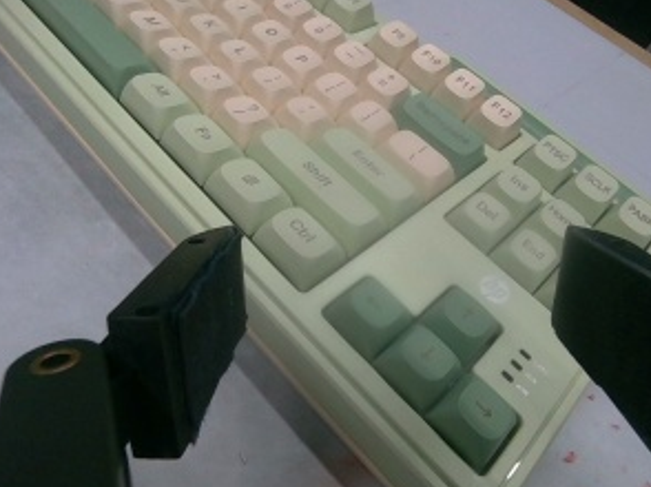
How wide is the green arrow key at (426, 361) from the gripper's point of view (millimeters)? 18
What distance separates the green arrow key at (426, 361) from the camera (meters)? 0.123
